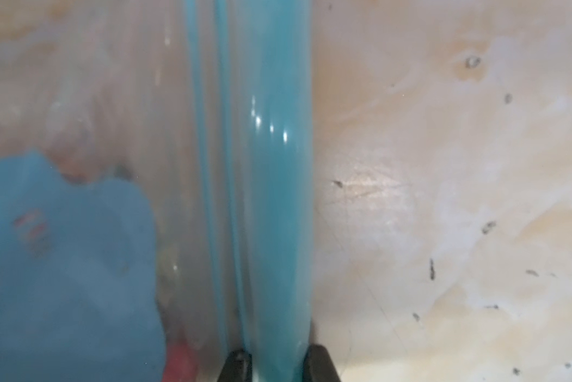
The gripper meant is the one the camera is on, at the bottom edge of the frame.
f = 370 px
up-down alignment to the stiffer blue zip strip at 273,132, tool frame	up by 61mm
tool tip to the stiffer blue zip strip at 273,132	61mm
